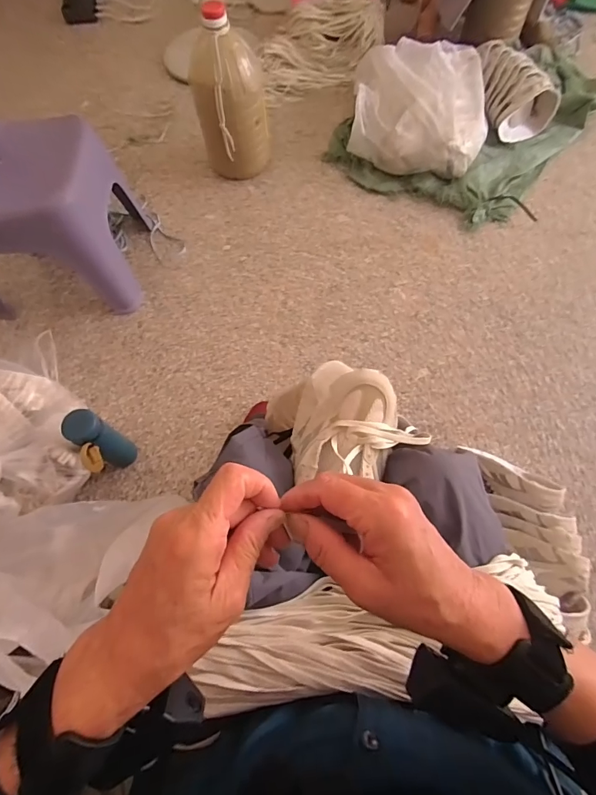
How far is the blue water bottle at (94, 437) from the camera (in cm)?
83.6
